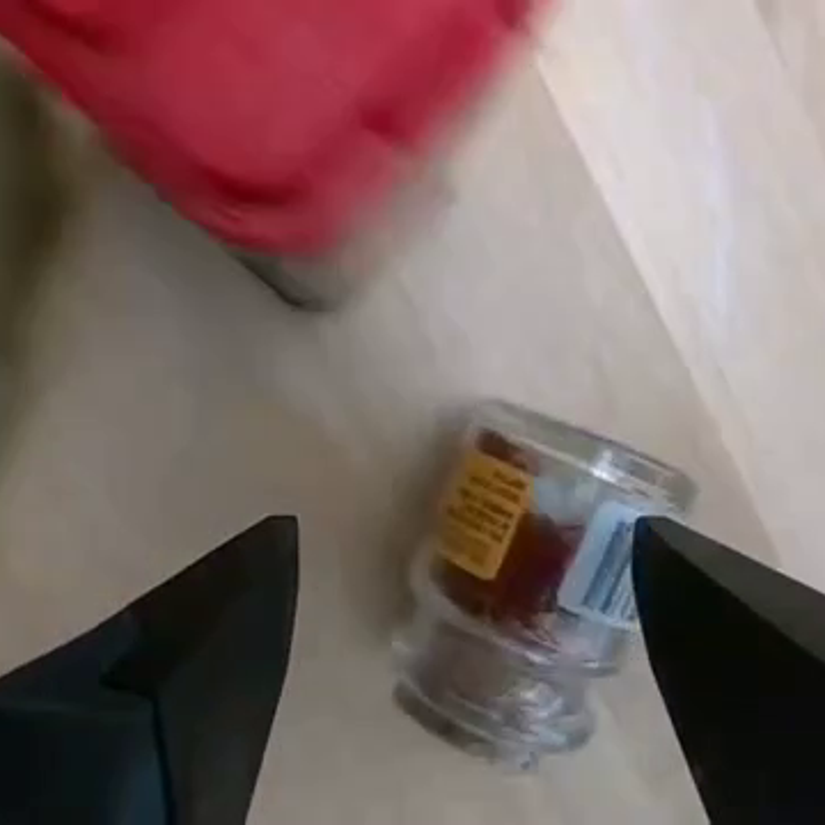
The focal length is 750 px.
Lateral avoidance of the jar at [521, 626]: which direction should the gripper move?
Answer: left
With the jar as the fixed target, is the yellow label moved down or up in the image?
Answer: down
